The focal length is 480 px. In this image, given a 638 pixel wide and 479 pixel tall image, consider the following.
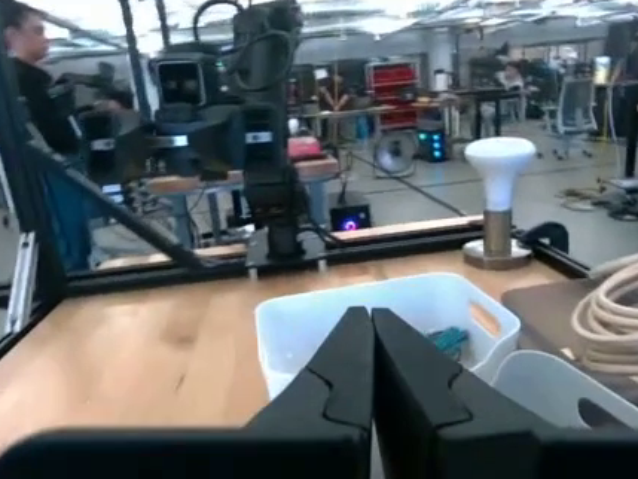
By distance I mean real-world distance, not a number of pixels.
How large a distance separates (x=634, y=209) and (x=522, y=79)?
1777mm

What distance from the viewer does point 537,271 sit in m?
0.656

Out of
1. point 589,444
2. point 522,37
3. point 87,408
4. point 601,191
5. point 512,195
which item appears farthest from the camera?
point 522,37

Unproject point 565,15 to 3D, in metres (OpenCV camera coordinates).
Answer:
(2.258, -2.046, 4.417)

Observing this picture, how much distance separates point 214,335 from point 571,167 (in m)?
5.154

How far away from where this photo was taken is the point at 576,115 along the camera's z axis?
4727mm

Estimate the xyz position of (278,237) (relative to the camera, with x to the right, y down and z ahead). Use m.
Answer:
(-0.062, -0.003, 0.752)

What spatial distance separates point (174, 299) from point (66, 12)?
322.1 centimetres

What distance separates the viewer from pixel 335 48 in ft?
14.229

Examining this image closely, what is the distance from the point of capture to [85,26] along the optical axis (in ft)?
10.447

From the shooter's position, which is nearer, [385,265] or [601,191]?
[385,265]

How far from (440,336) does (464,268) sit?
0.264m

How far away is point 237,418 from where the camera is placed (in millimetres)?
411

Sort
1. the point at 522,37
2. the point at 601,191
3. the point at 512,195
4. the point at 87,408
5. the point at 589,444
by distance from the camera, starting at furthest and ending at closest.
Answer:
the point at 522,37 > the point at 601,191 > the point at 512,195 > the point at 87,408 > the point at 589,444

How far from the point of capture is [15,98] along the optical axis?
0.669 meters

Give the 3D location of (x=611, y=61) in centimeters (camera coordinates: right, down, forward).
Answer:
(228.1, -138.3, 374.8)

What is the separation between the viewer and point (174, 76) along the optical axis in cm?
47.4

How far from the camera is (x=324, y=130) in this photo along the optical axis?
4491mm

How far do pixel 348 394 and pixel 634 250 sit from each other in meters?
3.290

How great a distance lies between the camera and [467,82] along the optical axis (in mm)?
4559

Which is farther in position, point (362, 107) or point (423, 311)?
point (362, 107)

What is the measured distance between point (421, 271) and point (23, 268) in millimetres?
566

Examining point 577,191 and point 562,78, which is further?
point 562,78
